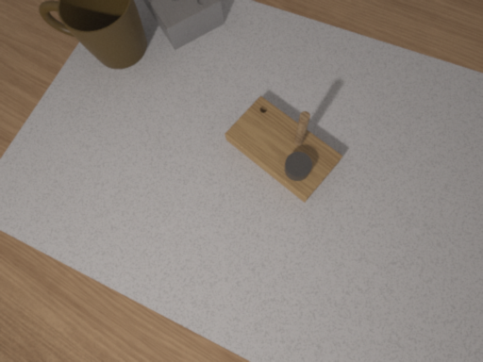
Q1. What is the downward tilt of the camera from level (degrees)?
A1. 73

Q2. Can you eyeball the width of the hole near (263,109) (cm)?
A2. 0.8

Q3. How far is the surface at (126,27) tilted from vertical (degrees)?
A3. 4

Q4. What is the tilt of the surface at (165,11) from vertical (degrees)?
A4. 90

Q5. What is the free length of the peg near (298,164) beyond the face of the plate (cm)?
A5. 1.4

